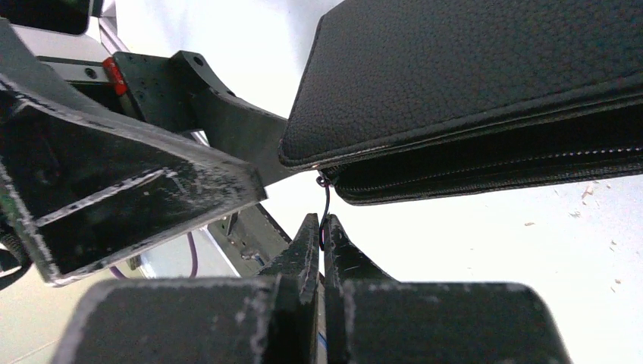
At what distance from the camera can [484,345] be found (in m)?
0.030

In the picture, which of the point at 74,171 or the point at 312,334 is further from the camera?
the point at 74,171

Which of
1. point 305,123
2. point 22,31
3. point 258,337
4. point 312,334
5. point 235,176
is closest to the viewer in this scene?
point 258,337

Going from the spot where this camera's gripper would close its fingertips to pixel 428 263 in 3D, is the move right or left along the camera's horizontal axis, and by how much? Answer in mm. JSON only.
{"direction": "right", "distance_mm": 67}

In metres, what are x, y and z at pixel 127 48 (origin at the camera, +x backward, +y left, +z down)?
(-0.462, 0.282, -0.193)

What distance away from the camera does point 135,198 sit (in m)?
0.113

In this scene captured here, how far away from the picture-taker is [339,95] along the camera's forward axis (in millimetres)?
123

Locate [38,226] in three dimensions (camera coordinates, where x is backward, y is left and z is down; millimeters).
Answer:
(-110, 98, 15)

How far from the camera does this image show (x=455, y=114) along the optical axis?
89mm

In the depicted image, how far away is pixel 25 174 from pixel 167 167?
52 millimetres

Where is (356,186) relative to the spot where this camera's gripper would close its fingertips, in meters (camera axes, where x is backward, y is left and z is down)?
(0.018, -0.013, -0.016)

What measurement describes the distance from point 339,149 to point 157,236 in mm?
70

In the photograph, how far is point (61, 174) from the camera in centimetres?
11.9

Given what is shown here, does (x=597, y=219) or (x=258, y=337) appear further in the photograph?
(x=597, y=219)

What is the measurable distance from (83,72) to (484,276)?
0.238 meters

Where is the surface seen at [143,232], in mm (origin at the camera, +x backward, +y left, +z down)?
(-115, 64, 17)

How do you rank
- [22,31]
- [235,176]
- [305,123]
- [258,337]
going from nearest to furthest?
[258,337]
[235,176]
[305,123]
[22,31]

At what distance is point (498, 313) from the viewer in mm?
32

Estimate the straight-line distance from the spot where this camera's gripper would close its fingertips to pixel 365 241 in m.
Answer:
0.100

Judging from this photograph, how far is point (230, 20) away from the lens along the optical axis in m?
0.279

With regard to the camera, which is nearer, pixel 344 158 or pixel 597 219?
pixel 344 158

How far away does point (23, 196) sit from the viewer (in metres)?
0.110

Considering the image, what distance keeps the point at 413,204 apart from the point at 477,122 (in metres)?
0.123

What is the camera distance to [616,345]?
5.84 inches

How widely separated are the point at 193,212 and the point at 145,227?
2.1cm

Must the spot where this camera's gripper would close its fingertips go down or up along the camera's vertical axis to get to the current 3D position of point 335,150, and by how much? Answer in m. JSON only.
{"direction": "up", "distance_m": 0.029}

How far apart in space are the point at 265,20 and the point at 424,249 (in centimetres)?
20.3
